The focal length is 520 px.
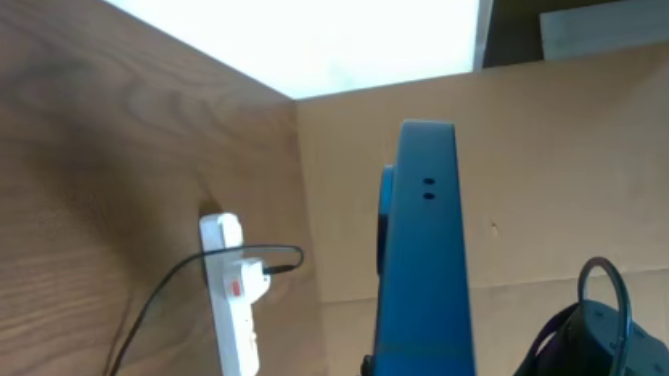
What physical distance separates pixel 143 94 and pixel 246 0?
0.142 m

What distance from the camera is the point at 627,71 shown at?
875 mm

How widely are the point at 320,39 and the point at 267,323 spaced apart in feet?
1.344

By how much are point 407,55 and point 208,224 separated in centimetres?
41.0

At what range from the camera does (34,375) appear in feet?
1.251

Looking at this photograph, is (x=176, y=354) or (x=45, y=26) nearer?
(x=45, y=26)

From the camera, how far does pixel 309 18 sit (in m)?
0.637

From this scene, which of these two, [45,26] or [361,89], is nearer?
[45,26]

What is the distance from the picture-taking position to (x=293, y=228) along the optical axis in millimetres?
952

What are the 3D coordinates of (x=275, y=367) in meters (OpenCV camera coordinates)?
(-0.086, 0.270, 0.788)

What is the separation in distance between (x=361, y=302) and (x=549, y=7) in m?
0.663

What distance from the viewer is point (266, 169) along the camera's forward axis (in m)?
0.863

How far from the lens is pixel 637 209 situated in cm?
86.9

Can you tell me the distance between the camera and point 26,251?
39.4cm

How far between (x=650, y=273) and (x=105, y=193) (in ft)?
2.838

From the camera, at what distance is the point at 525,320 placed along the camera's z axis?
0.924 metres

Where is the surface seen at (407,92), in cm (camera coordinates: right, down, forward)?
(14.0, -18.0, 99.1)

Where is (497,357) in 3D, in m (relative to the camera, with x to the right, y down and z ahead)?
(0.307, 0.320, 0.937)

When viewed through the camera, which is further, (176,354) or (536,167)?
(536,167)

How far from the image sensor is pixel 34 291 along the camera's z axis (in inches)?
15.51

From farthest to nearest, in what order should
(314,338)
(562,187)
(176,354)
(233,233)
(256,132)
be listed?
(314,338) → (562,187) → (256,132) → (233,233) → (176,354)

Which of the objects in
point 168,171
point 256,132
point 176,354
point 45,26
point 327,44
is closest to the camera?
point 45,26

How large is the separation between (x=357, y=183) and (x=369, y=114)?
134 millimetres
